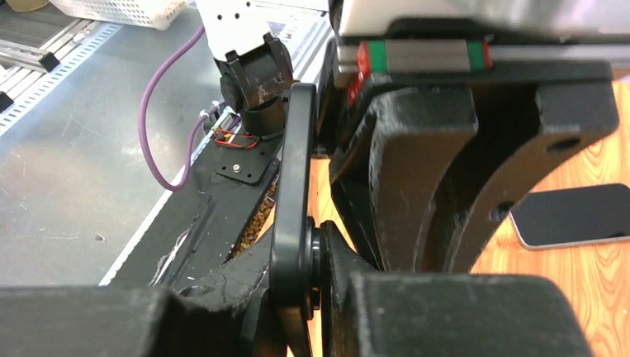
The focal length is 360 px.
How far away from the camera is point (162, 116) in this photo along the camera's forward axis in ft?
1.879

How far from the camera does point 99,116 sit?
584mm

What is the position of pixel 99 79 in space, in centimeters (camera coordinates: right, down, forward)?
(-38.8, -17.8, 64.2)

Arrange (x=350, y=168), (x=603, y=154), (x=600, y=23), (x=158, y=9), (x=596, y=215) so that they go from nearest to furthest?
(x=600, y=23) < (x=350, y=168) < (x=596, y=215) < (x=603, y=154) < (x=158, y=9)

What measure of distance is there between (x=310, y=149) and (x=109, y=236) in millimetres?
449

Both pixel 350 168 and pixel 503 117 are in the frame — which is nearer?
pixel 503 117

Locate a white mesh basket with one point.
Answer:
[115, 2]

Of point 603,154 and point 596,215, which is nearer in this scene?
point 596,215

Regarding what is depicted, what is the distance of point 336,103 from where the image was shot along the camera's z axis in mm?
121

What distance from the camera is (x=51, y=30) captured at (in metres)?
0.753

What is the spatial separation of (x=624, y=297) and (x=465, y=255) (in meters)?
0.367

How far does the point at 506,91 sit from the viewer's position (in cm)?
8.2

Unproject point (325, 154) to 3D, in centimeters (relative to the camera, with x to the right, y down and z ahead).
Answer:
(0.5, -1.1, 15.5)

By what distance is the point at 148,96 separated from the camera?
1.276ft

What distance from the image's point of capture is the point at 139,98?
0.601 m

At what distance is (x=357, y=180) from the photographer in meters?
0.143

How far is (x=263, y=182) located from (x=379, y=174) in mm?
401

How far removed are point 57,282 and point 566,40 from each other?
527 millimetres
